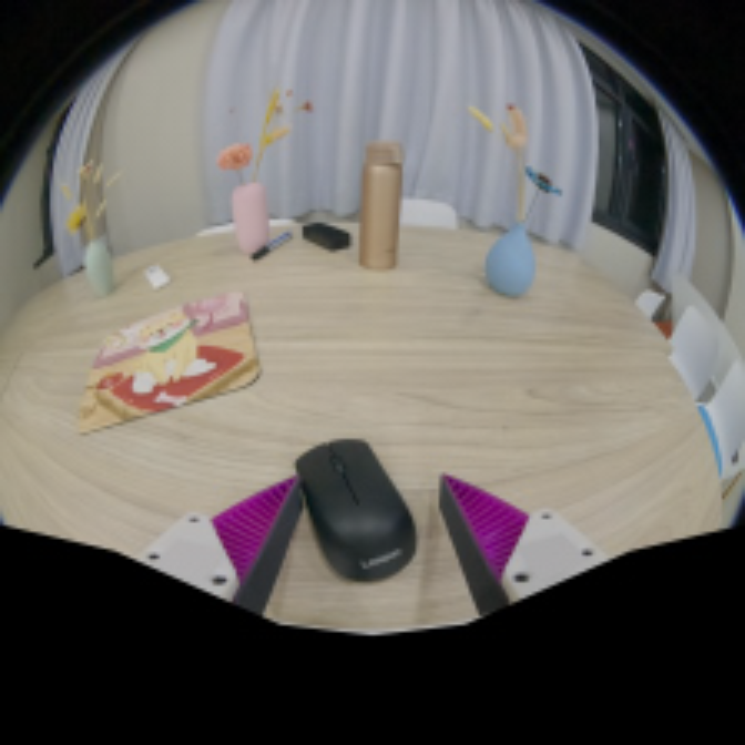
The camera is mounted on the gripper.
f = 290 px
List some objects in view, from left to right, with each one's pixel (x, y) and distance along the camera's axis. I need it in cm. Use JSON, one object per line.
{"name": "small white object", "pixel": [154, 274], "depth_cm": 44.6}
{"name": "small white object", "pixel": [191, 550], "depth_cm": 7.0}
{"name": "cartoon mouse pad", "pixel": [207, 347], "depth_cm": 29.8}
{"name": "pink vase", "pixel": [251, 221], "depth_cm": 46.3}
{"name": "black case", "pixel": [330, 237], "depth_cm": 50.9}
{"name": "black computer mouse", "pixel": [364, 527], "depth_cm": 13.8}
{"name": "gold bottle", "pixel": [384, 161], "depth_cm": 34.0}
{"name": "white chair", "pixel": [414, 211], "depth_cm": 99.4}
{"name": "blue vase", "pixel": [510, 264], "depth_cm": 38.9}
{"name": "small white object", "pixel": [550, 550], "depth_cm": 6.9}

